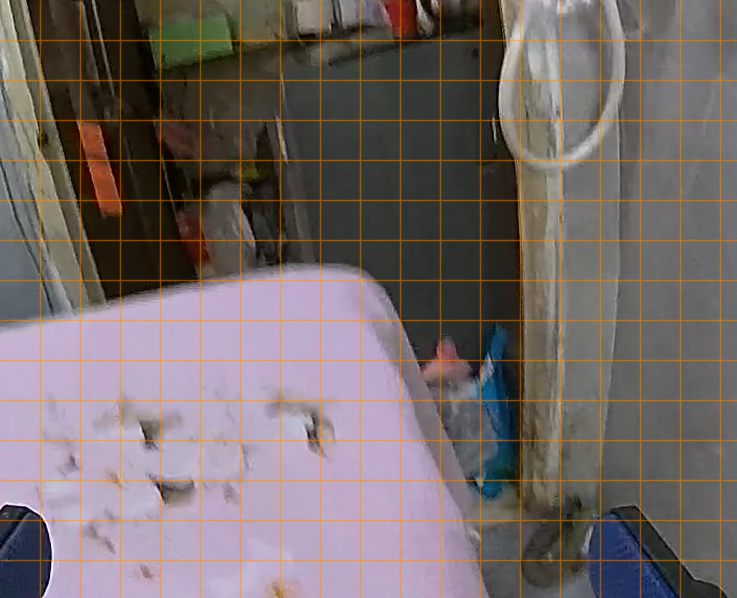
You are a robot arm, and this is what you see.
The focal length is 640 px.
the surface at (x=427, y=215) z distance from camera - 1.31 meters
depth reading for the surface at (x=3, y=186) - 0.80 meters
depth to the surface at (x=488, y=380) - 1.26 meters
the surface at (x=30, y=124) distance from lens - 0.78 meters
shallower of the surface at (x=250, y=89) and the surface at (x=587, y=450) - The surface at (x=587, y=450)
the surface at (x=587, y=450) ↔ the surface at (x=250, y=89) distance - 1.50 meters
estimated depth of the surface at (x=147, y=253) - 1.56 meters
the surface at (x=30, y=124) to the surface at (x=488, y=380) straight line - 0.94 meters
